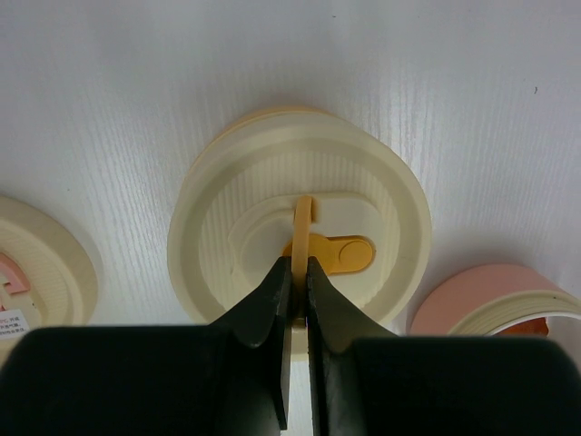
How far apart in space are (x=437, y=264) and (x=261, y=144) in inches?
6.62

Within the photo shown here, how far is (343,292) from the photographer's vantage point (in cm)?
15.9

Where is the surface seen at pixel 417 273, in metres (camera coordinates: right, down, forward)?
(0.055, 0.025, 0.160)

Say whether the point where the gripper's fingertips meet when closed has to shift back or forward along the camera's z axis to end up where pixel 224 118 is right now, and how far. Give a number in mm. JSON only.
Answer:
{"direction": "forward", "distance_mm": 46}

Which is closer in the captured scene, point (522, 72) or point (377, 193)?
point (377, 193)

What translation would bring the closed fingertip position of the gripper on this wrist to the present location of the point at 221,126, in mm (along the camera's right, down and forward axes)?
(-42, -70, 48)

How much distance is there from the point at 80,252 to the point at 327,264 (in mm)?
159

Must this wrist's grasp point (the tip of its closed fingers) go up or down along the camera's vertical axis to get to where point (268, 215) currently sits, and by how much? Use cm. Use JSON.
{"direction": "up", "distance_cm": 2.0}

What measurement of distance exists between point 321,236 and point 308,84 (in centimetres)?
9.2

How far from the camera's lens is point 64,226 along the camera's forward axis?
212 millimetres

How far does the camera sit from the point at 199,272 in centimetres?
15.9

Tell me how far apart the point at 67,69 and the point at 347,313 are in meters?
0.187

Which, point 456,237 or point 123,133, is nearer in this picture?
point 123,133

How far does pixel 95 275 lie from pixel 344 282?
16.6cm

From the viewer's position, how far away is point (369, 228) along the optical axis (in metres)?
0.149

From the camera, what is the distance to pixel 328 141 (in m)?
0.137

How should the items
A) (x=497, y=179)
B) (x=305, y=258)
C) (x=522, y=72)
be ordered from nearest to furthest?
1. (x=305, y=258)
2. (x=522, y=72)
3. (x=497, y=179)

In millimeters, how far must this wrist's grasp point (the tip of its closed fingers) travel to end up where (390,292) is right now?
47

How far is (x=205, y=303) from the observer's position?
0.526 feet

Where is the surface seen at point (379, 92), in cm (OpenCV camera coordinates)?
(4.7, -7.1, 19.8)

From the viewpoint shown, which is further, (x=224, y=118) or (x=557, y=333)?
(x=557, y=333)

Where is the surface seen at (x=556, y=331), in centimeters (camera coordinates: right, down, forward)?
(19.3, 8.3, 25.8)

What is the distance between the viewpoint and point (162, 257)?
0.741 feet

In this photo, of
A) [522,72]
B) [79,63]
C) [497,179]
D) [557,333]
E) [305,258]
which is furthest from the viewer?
[557,333]

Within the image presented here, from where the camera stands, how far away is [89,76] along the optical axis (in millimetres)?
181

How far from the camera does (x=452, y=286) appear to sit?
0.240 m

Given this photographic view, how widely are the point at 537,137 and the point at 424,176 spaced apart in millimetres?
74
